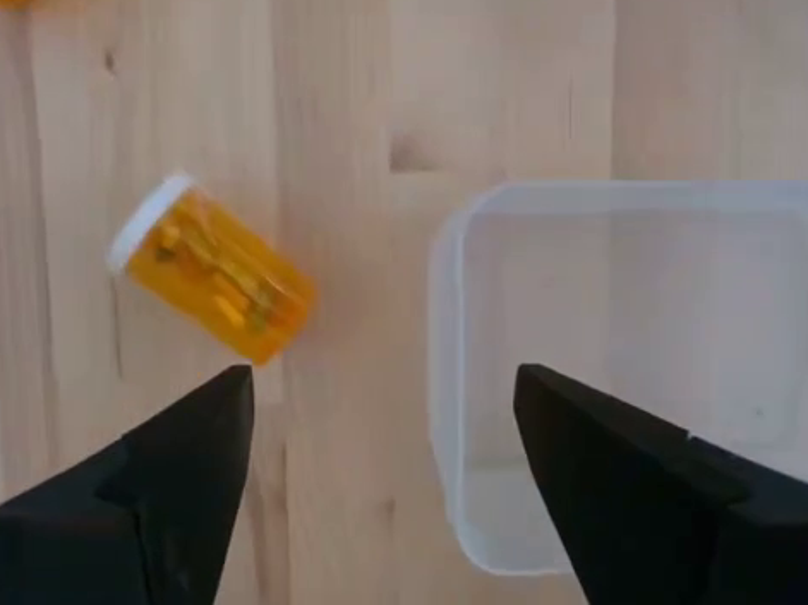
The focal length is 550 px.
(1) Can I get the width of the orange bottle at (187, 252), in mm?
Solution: 40 mm
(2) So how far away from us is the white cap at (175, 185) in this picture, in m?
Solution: 0.187 m
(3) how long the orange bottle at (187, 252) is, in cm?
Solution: 7.1 cm
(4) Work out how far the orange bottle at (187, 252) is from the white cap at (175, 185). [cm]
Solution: 2.3 cm
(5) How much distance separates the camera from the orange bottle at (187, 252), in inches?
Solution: 7.4 in
